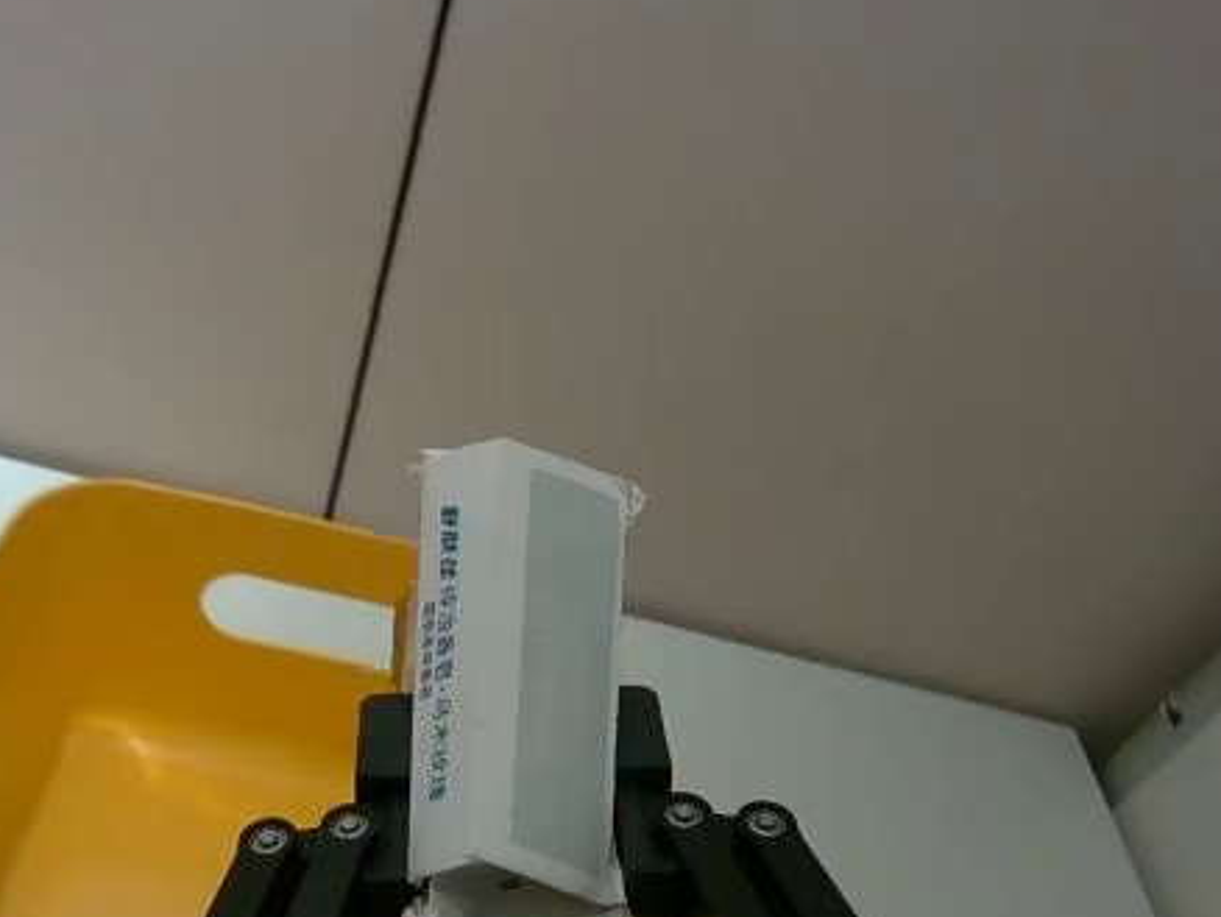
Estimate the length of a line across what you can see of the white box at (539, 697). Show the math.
Physical span: about 2.9 cm
Endpoints: (414, 694), (618, 700)
Apparent span = sqrt((618 - 414)^2 + (700 - 694)^2) = 204 px
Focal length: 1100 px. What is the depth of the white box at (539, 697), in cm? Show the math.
Distance = focal length * physical span / apparent span = 1100 * 2.9 / 204 = 15.6 cm
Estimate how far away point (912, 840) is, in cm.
50.8
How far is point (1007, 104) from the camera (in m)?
0.37
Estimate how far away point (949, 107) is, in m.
0.37
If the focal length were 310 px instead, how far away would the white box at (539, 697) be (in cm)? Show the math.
Distance = focal length * physical span / apparent span = 310 * 2.9 / 204 = 4.4 cm
